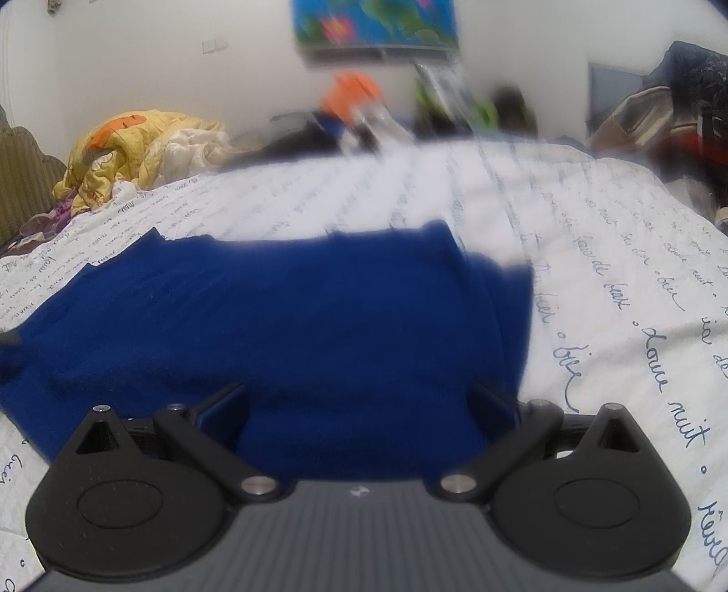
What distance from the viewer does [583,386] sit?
15.6 centimetres

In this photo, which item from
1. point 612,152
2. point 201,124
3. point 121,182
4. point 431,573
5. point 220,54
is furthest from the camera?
point 220,54

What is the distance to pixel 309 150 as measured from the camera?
790 mm

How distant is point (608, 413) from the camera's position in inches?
2.95

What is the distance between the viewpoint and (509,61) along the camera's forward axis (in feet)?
6.54

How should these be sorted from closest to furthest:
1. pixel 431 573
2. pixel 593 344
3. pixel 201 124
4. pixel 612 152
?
pixel 431 573, pixel 593 344, pixel 201 124, pixel 612 152

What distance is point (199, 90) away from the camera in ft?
5.83

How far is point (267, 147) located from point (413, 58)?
187.6 centimetres

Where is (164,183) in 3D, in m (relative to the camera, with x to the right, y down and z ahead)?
(-0.556, -0.343, 0.804)

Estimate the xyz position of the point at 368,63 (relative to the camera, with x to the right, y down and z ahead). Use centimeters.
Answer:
(4.7, -166.8, 192.5)

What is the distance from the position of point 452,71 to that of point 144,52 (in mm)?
2181

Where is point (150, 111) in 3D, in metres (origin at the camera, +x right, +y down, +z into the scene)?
(-0.751, -0.686, 0.893)

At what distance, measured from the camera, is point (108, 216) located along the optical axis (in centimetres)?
55.2

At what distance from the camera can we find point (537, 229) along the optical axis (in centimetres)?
31.4

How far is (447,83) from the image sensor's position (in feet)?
6.48

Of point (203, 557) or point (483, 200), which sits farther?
point (483, 200)

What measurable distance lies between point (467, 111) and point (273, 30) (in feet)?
4.80

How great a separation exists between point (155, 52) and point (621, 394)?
2.71m

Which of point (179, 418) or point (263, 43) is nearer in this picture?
point (179, 418)

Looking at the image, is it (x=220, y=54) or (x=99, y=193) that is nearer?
(x=99, y=193)

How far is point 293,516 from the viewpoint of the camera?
0.162ft

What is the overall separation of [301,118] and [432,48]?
1664mm

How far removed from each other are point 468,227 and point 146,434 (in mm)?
325
